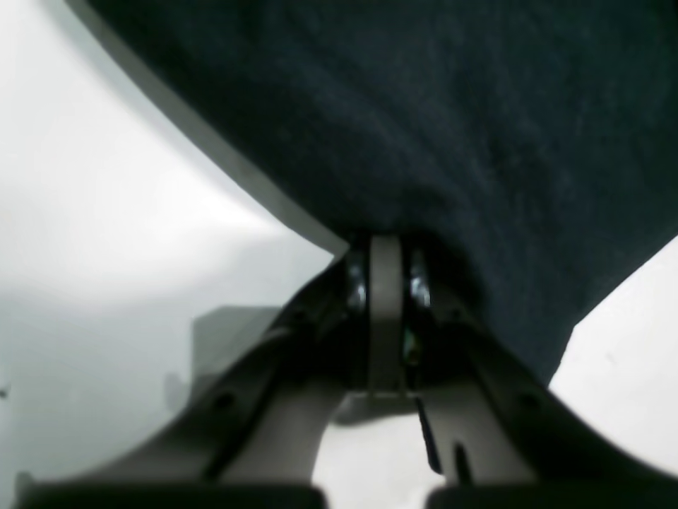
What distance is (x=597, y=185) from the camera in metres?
0.151

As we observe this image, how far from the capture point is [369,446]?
0.144m

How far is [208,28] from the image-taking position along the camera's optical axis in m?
0.110

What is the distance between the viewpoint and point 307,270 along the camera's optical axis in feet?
0.437

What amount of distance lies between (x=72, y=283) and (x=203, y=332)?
3.9cm

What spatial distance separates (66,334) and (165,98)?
77 millimetres

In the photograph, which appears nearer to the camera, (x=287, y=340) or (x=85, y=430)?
(x=287, y=340)

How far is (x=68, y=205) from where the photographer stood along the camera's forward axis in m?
0.120

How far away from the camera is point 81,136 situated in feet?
0.392

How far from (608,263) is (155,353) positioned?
0.584ft

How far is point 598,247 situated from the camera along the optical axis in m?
0.151

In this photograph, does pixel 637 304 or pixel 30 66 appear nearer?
pixel 30 66

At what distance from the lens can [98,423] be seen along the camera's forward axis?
0.419 feet

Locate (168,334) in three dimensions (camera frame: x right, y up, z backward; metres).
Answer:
(-0.053, -0.025, -0.128)

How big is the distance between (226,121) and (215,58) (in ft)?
0.057

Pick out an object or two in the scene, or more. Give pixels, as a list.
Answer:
- T-shirt [486,142]

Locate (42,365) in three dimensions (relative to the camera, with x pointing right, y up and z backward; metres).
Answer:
(-0.088, -0.033, -0.124)

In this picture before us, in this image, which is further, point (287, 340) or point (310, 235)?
point (310, 235)
